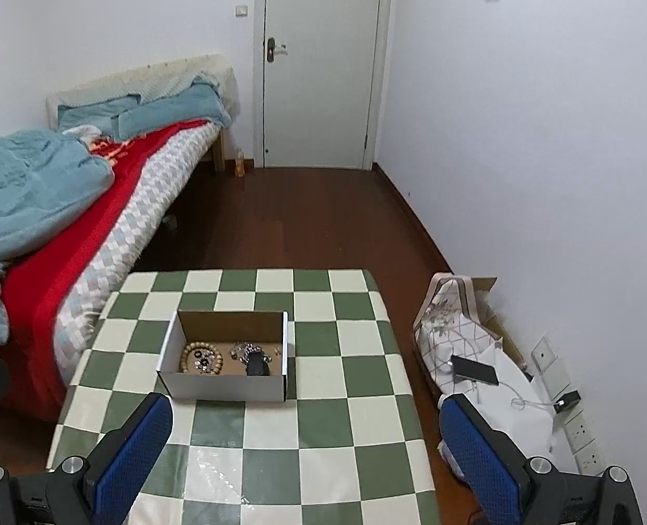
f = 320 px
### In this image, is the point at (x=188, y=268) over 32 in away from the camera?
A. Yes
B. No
A

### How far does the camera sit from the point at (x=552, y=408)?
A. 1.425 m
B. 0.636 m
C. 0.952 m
B

